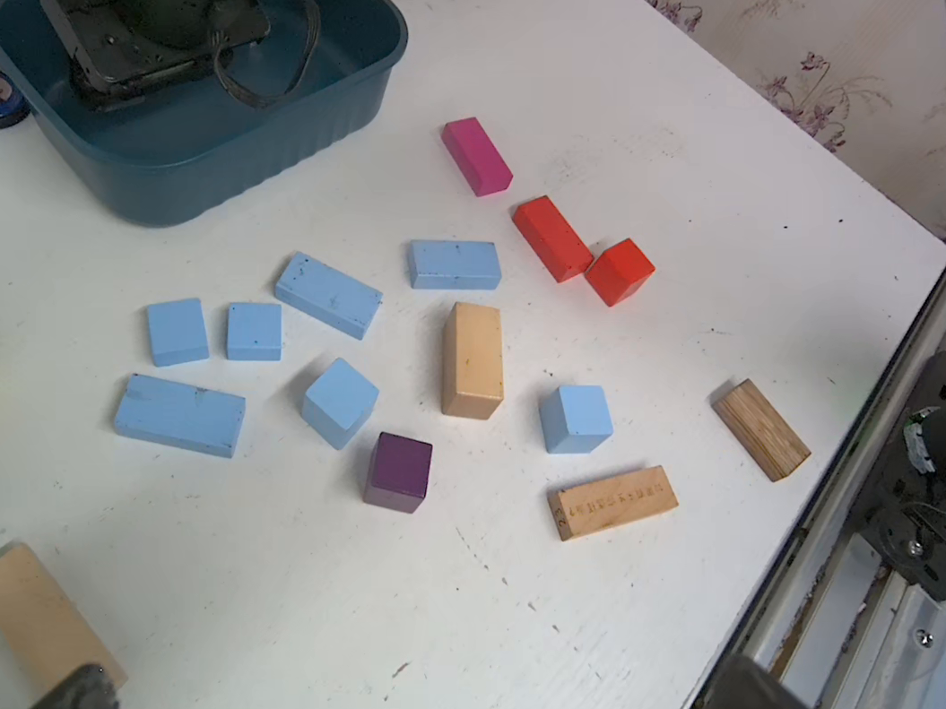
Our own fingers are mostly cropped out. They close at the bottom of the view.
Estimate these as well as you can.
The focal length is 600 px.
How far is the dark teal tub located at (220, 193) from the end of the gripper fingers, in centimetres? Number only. 34.3
